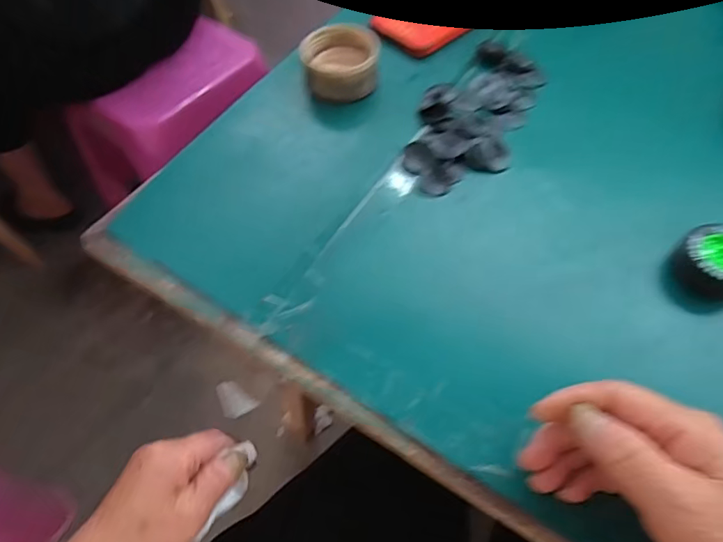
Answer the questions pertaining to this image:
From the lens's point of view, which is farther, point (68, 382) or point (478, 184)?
point (68, 382)

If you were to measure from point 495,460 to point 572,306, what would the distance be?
4.78 inches

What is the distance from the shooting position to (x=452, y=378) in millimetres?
299

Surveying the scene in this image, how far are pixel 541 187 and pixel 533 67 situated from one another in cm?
15.0

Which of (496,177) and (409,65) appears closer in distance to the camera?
(496,177)

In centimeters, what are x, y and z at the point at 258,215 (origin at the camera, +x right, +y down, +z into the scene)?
(-7.8, -4.2, 37.0)

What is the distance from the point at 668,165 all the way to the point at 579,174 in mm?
81

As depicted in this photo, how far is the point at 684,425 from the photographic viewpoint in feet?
0.705

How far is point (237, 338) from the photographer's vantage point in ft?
1.031

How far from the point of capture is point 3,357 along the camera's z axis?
1.084 meters

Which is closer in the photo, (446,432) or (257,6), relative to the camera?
(446,432)

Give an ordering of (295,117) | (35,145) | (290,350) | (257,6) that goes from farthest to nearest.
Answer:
1. (257,6)
2. (35,145)
3. (295,117)
4. (290,350)

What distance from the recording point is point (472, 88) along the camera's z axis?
44.2cm

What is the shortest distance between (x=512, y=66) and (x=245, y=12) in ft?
4.032

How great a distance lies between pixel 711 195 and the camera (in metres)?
0.385

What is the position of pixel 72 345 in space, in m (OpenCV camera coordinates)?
(-0.654, 0.170, 1.109)

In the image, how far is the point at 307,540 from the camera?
1.533 ft

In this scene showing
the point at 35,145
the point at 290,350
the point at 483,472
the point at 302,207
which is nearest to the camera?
the point at 483,472

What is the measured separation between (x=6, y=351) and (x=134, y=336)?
27.8cm

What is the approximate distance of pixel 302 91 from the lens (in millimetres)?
447

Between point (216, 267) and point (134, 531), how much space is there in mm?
167

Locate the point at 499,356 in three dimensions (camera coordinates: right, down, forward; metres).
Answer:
(0.088, 0.054, 0.312)

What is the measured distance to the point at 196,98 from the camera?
83.9 cm
